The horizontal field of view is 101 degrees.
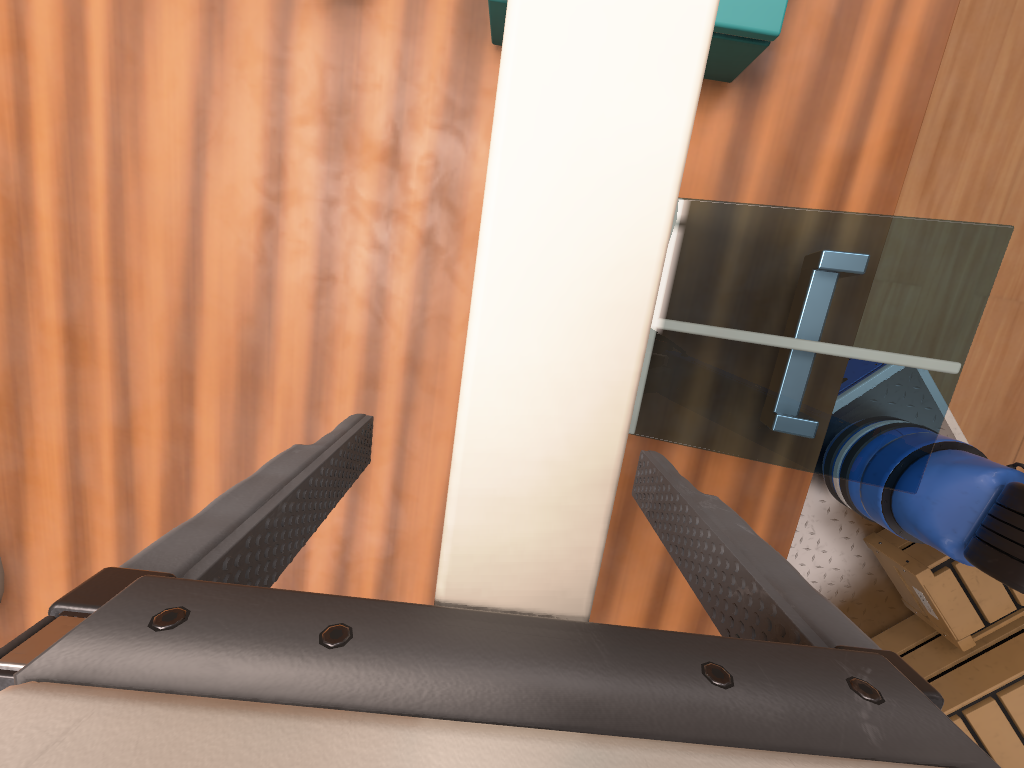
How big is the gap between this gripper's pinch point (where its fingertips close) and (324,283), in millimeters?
236

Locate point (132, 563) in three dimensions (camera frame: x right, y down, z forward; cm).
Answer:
(-7.7, 3.6, 8.6)

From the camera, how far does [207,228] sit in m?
0.337

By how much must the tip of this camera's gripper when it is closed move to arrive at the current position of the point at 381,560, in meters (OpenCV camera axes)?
(-0.120, 0.131, 0.192)

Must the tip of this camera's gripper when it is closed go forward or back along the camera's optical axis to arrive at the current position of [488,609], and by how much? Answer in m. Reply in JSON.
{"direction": "back", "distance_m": 0.132}

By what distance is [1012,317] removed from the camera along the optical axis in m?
1.115

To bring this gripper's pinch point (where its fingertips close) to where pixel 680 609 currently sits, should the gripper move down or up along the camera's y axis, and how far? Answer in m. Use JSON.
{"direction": "down", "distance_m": 0.182}

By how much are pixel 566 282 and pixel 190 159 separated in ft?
1.316

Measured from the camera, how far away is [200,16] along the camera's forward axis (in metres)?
0.307

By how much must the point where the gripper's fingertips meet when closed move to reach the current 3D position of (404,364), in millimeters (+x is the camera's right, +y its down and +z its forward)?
(-88, -52, 153)

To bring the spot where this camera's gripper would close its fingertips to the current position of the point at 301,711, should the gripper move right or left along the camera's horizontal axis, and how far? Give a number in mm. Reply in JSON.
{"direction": "left", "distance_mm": 22}

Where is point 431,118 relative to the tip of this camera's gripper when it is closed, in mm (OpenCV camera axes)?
(-58, -236, 115)

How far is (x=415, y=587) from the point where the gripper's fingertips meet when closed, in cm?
26.9

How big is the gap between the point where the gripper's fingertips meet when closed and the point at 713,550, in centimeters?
10.0

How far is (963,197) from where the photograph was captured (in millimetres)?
1055

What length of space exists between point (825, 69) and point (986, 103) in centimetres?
122.6

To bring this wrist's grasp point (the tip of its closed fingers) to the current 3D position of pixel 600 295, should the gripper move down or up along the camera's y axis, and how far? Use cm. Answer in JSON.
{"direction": "up", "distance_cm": 4.8}

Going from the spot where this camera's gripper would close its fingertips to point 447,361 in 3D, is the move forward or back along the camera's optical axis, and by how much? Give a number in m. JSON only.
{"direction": "forward", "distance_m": 0.153}

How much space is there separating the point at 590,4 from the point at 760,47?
30.8 cm

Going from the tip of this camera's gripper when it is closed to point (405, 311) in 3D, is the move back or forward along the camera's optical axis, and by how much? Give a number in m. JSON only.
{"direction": "forward", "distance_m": 0.144}
